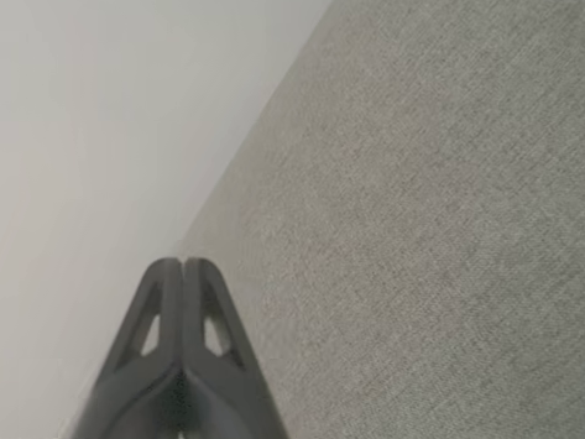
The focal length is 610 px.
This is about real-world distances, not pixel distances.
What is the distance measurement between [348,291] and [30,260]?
51.6 cm

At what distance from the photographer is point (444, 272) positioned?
8.65 inches

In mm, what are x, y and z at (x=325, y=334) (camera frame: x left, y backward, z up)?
(-13, -264, -47)

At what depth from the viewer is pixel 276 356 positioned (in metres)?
0.289

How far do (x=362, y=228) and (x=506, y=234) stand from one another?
71 millimetres

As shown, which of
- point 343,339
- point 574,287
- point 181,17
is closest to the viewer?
point 574,287

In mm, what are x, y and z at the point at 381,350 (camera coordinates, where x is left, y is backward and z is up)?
(-31, -233, -46)

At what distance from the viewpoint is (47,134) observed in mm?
585

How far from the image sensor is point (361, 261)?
0.258 m

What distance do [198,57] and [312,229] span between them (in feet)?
1.091

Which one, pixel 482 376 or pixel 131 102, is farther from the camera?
pixel 131 102

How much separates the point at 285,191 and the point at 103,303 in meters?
0.479

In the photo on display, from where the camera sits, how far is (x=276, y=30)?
0.576 m

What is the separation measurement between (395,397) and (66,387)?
2.283 feet

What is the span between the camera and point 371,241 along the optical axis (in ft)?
0.840

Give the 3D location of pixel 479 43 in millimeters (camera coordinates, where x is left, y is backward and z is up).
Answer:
(-69, -241, 66)

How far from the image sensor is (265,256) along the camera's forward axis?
33.1 centimetres

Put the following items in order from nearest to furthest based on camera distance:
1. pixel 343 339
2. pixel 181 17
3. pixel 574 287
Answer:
1. pixel 574 287
2. pixel 343 339
3. pixel 181 17

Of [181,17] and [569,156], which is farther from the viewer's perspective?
[181,17]

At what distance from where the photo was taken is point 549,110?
8.08 inches

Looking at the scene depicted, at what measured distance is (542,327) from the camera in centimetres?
18.6

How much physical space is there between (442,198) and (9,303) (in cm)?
60.9
